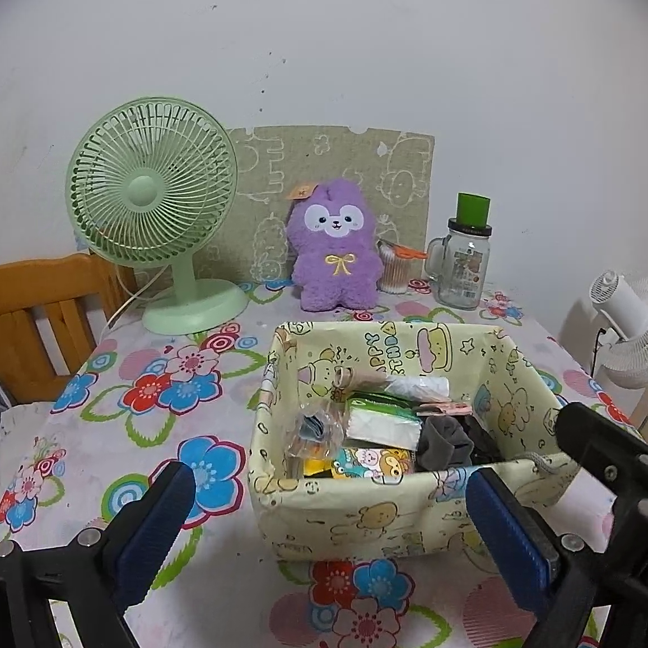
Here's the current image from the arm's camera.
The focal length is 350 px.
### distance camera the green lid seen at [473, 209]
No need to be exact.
18 in

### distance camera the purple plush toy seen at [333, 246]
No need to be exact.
19 in

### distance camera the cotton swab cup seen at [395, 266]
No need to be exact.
21 in

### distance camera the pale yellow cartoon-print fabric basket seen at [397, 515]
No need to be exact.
6 in

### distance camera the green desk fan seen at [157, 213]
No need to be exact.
13 in

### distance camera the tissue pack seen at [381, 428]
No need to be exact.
9 in

